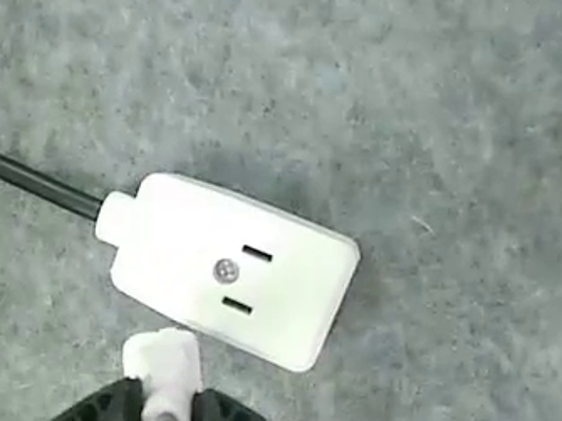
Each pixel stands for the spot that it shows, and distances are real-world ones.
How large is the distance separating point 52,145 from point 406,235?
86 millimetres

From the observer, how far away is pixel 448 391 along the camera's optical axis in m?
0.181

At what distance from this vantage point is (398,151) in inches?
7.05

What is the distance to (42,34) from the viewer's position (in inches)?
6.97

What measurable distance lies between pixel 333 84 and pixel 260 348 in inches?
2.48

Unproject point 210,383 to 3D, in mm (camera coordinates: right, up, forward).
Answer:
(-17, -42, 181)

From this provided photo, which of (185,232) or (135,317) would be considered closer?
(185,232)

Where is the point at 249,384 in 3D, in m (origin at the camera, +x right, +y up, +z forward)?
(-0.008, -0.042, 0.181)

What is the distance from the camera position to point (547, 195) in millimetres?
180

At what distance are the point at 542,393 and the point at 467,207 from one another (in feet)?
0.158

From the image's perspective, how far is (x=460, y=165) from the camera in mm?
179

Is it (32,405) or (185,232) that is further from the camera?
(32,405)

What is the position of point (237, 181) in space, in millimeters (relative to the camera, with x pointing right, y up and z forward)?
(-10, 7, 178)

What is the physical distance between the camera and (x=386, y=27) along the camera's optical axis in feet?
0.584

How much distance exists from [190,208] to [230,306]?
0.88 inches

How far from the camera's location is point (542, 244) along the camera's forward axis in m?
0.180

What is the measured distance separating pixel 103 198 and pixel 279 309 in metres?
0.052

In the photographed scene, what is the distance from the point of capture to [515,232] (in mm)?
180

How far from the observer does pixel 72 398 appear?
0.181m

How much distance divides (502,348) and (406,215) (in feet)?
0.128
